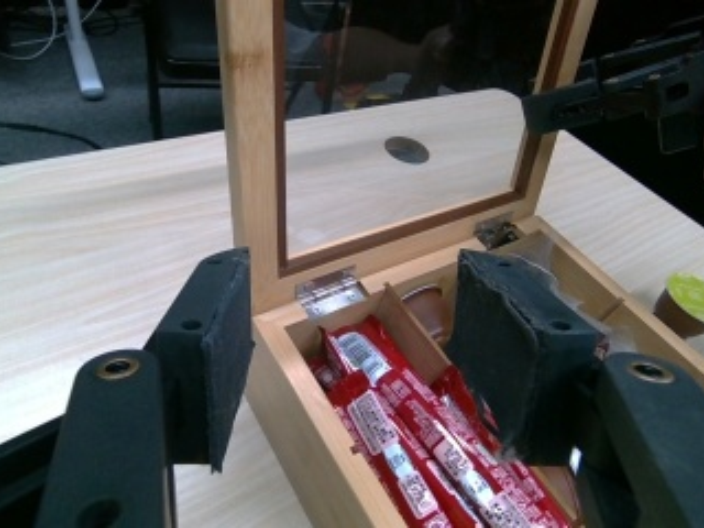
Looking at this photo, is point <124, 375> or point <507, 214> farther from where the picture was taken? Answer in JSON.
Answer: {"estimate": "point <507, 214>"}
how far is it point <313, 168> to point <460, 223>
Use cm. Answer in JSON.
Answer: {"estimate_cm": 11.8}
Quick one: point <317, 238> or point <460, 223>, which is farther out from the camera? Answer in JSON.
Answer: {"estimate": "point <460, 223>"}
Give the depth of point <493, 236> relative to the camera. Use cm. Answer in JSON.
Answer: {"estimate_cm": 32.8}
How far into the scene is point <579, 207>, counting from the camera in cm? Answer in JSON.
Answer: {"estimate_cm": 51.5}
